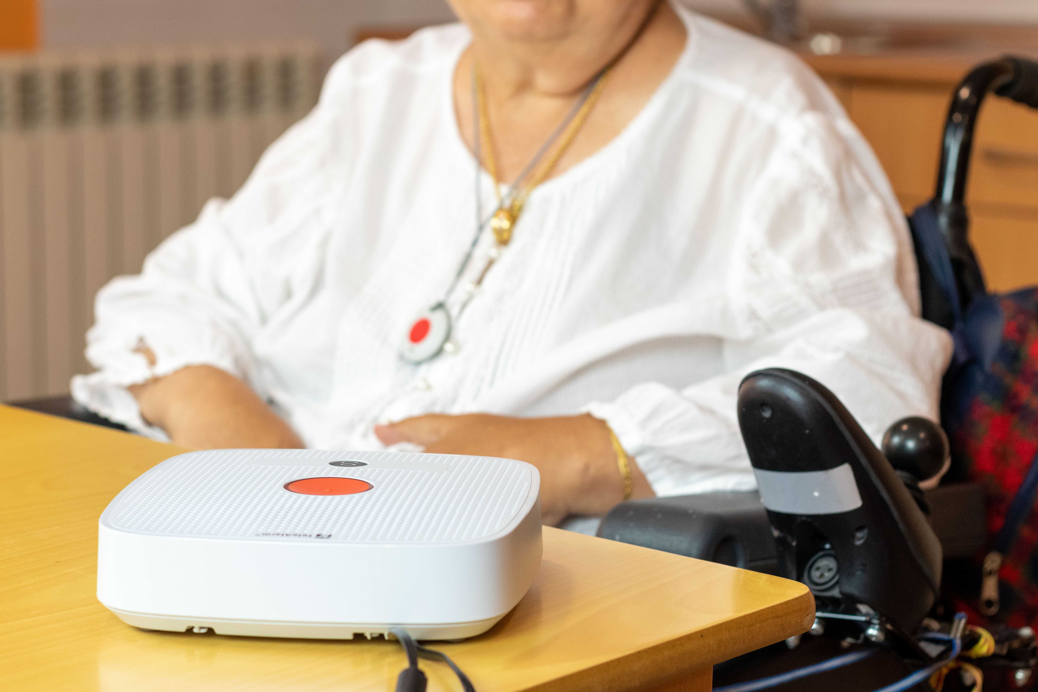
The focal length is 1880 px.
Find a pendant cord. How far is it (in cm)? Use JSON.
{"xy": [523, 174], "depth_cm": 150.2}
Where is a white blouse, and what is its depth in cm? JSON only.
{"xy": [571, 281], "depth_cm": 143.7}
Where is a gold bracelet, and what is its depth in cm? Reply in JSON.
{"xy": [622, 464], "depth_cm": 129.9}
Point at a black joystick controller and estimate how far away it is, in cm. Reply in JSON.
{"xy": [917, 454], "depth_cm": 118.9}
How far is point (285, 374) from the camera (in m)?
1.565
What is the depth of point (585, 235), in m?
1.447
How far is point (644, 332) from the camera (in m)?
1.390
